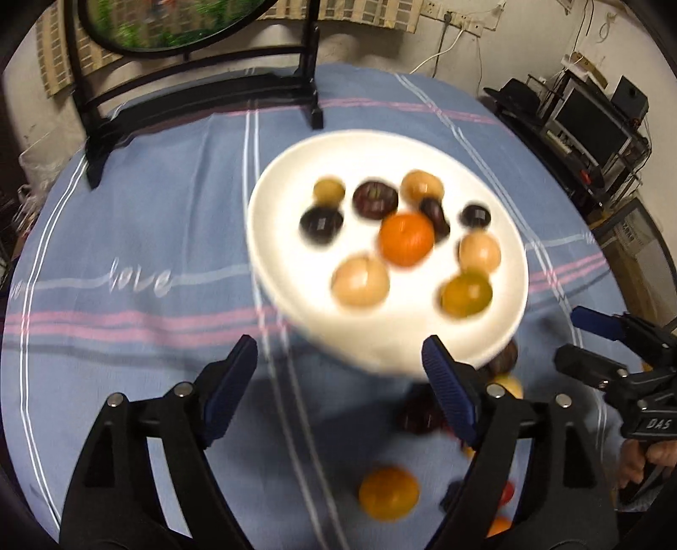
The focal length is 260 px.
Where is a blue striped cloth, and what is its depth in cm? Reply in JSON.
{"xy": [148, 220], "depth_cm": 20.6}
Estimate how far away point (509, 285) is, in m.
0.20
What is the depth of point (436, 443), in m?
0.15
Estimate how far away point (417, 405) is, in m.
0.15
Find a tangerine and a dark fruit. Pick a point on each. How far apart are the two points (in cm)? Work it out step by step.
Tangerine: pixel (406, 239), depth ≈ 18.8 cm
Dark fruit: pixel (421, 413), depth ≈ 14.4 cm
Difference across the image ≈ 11.6 cm
Depth difference = 18.8 − 14.4 = 4.4 cm
Straight-line distance = √(difference across the image² + depth difference²) = √(11.6² + 4.4²) = 12.4 cm
